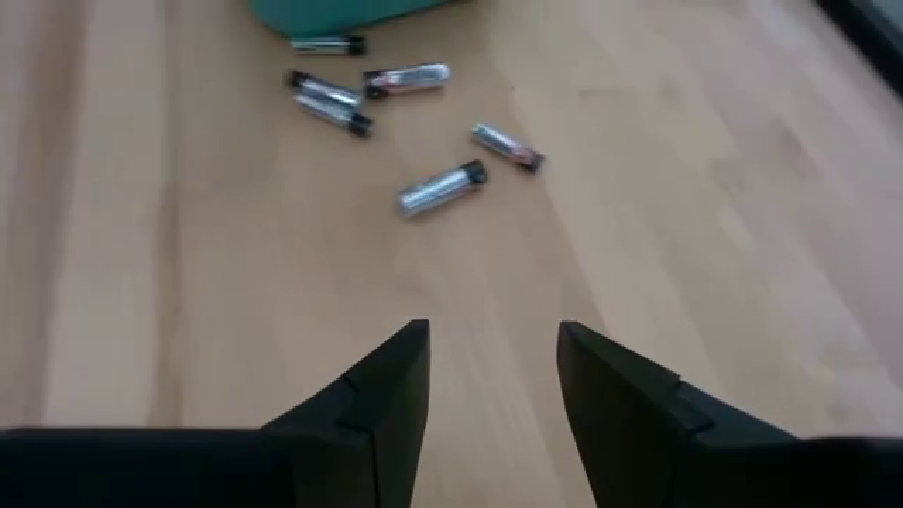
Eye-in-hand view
**Question:** Imagine a barrier running down the right edge of the frame. Which would be nearer to it sideways, the shiny metallic battery at column 308, row 85 or the small battery at column 490, row 136?
**Answer:** the small battery

**Question:** Which side of the small battery at column 490, row 136 is the midpoint between the shiny metallic battery at column 308, row 85 and the small battery at column 490, row 136, left or right?
**Answer:** left

